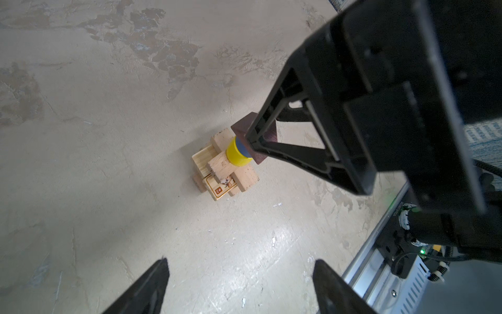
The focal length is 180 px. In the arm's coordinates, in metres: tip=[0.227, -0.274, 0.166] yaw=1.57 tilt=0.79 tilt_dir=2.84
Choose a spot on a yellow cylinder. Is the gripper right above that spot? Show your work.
Yellow cylinder: at (236, 157)
Spot straight below the gripper: (205, 224)
Gap right in the image ~ 0.017 m
Gap up in the image ~ 0.067 m
Image right, in the arm's axes = (cos(yaw), sin(yaw)) = (cos(1.57), sin(1.57)) = (0.001, 1.000)
Image up, in the arm's axes = (-sin(yaw), cos(yaw)) = (-1.000, 0.001)
Move = gap right * image right + gap up * image up = 0.017 * (0.001, 1.000) + 0.067 * (-1.000, 0.001) = (-0.067, 0.017) m
Goal = tip + move = (0.227, -0.274) + (-0.067, 0.017) = (0.160, -0.257) m
Length of the move = sqrt((-0.067)**2 + 0.017**2) = 0.069 m
Lined up (within 0.02 m)? 0.069 >= 0.02, so no
